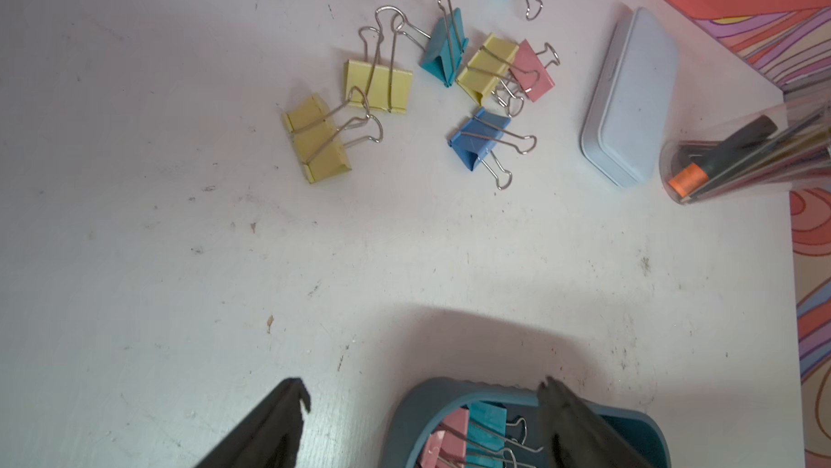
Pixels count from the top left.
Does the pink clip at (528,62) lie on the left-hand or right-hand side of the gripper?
right
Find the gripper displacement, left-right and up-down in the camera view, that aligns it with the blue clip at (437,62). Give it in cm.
1.7 to the right, 8.5 up
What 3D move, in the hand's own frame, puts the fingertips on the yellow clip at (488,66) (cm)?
6.3 to the right, 8.2 up, 24.2 forward
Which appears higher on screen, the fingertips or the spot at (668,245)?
the spot at (668,245)
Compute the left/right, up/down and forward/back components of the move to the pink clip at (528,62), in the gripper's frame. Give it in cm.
10.7 to the right, 8.5 up, 26.9 forward
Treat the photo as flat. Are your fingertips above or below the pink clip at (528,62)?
below
